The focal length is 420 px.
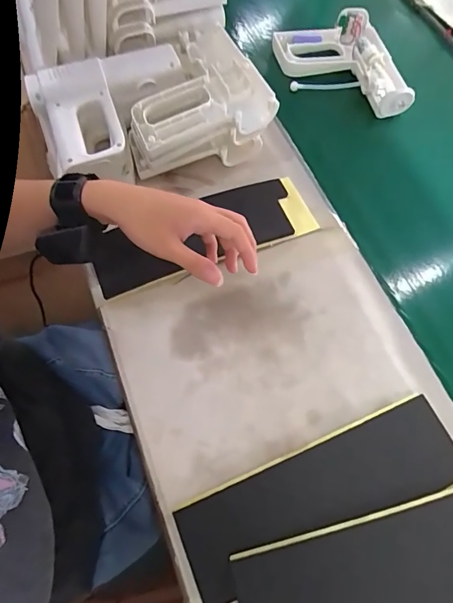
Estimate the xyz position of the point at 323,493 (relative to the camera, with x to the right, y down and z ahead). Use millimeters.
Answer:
(96, 191, 414)

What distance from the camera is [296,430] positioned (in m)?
0.453

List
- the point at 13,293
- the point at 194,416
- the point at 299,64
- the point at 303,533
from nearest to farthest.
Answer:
the point at 303,533 < the point at 194,416 < the point at 299,64 < the point at 13,293

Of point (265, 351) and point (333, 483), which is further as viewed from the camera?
point (265, 351)

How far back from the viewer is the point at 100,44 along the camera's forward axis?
605 millimetres

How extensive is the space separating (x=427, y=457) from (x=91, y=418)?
0.401 meters

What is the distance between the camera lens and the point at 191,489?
42.8 centimetres

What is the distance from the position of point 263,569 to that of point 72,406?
0.300 metres

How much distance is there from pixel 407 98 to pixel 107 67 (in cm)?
46.1

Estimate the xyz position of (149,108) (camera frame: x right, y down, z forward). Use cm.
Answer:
(-10.4, -25.9, 56.0)

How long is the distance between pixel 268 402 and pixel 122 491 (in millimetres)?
220

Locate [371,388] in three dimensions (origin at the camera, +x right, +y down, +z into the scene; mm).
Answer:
(167, 100, 478)

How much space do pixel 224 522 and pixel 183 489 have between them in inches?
2.06

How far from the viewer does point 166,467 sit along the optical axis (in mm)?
438

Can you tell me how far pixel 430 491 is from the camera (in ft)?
1.380

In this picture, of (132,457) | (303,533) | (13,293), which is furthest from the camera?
(13,293)

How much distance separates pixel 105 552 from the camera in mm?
489

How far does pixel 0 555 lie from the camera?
359mm

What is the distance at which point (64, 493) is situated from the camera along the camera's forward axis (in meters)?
0.492

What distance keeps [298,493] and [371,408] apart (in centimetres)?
12.6

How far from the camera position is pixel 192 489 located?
1.406 ft

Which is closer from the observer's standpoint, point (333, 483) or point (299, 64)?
point (333, 483)

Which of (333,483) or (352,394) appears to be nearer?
(333,483)
